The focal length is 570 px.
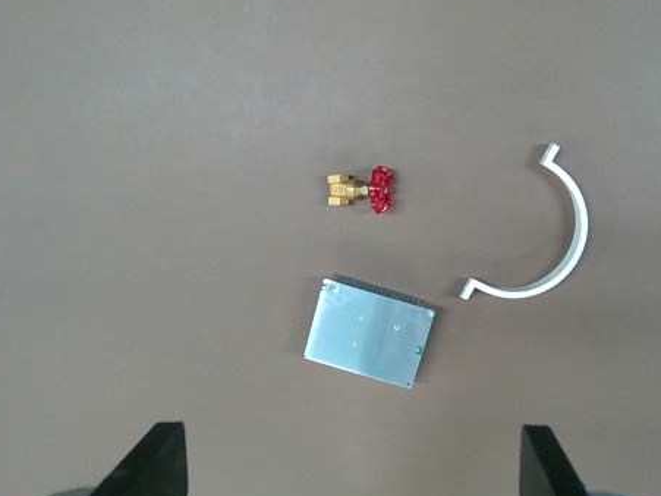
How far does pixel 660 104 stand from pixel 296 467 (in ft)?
1.998

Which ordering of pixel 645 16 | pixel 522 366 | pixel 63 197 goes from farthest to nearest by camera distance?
pixel 63 197, pixel 522 366, pixel 645 16

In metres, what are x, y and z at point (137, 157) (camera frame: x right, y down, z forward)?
(-0.226, -0.106, 0.693)

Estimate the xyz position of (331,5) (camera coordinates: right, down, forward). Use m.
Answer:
(0.002, -0.268, 0.625)

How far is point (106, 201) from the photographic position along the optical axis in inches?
27.90

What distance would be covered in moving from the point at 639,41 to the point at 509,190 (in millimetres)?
210

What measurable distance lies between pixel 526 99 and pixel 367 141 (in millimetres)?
184

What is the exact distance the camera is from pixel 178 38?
0.660 meters

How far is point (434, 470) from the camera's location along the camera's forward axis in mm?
699

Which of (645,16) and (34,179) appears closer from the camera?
(645,16)

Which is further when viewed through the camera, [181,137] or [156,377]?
[156,377]

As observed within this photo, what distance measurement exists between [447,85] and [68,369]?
58.6 cm

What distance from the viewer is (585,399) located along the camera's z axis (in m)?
0.653

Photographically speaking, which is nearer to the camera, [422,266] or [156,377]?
[422,266]

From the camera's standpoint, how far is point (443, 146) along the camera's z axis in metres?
0.631

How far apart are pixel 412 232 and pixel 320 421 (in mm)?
264

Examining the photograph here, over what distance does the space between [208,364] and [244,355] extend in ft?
0.154

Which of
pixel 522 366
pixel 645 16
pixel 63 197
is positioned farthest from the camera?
pixel 63 197

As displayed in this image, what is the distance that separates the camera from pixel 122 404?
29.66 inches

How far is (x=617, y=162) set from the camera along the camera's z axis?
0.601 m

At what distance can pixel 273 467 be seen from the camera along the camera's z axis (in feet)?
2.410

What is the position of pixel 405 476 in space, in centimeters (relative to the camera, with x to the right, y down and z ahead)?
(9.4, 28.5, 70.7)

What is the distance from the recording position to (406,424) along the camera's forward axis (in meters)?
0.695
